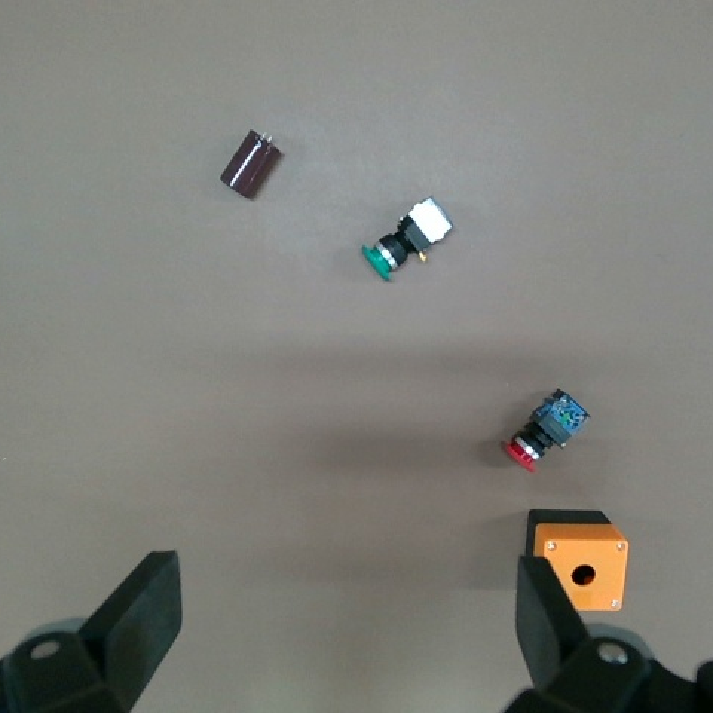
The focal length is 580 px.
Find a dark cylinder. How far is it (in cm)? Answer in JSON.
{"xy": [251, 161], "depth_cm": 49.3}
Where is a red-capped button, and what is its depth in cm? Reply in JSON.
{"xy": [542, 431], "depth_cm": 54.4}
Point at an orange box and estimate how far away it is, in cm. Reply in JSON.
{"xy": [581, 560], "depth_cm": 52.7}
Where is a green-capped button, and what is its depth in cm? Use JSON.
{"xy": [406, 242], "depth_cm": 50.7}
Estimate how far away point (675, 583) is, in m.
0.60
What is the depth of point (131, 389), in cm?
55.3
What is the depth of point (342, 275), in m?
0.53
